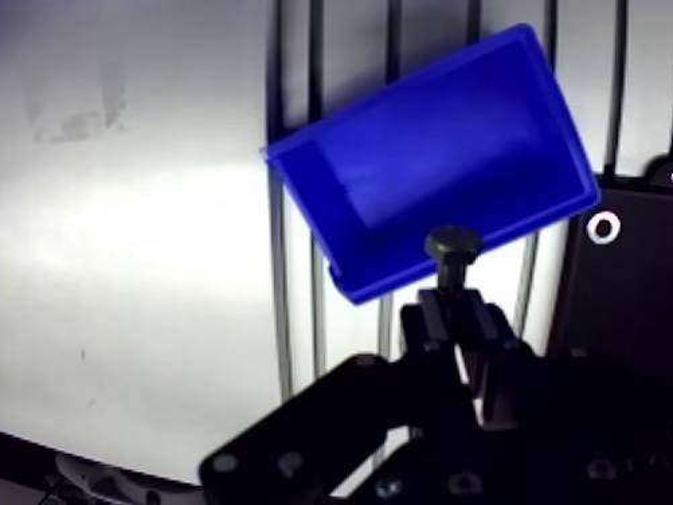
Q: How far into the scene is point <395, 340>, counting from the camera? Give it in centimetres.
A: 38 centimetres.
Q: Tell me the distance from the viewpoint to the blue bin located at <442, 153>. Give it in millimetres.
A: 326 millimetres.
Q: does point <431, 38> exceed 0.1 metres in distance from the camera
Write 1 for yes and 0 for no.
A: 1
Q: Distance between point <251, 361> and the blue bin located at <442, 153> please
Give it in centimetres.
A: 21 centimetres.
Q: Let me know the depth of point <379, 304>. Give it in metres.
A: 0.37 metres.
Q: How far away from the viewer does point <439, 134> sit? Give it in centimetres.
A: 32 centimetres.
